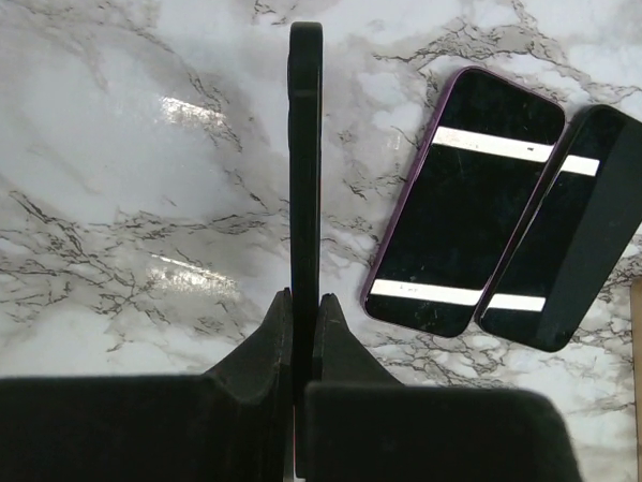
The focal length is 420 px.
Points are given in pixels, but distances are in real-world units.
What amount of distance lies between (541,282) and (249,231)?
0.589ft

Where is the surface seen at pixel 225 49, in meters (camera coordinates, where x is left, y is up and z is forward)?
(0.045, 0.090, 0.201)

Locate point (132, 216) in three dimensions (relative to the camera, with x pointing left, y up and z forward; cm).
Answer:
(9.6, 1.3, 21.6)

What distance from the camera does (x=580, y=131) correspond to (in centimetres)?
22.9

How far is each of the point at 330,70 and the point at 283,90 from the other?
0.084 feet

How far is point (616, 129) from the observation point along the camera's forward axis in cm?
23.2

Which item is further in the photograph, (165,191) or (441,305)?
(441,305)

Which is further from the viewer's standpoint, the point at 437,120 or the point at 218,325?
the point at 218,325

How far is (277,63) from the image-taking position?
0.206 m

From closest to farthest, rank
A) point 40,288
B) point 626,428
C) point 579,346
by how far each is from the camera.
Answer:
1. point 40,288
2. point 579,346
3. point 626,428

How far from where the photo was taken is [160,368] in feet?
0.793

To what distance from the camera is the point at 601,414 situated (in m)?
0.304

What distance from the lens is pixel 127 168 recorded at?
0.209 m

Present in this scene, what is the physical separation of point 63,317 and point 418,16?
0.793 feet

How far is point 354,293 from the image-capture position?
0.246 metres

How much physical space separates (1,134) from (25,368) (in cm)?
12.5

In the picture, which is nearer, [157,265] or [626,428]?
[157,265]

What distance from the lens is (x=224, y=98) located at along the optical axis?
20.7cm

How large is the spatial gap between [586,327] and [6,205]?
351mm

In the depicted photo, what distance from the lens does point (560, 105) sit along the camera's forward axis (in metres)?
0.232

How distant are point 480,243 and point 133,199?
190 millimetres

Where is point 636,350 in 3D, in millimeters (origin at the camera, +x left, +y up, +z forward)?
(-222, -77, 287)

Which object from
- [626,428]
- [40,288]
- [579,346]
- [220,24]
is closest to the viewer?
[220,24]
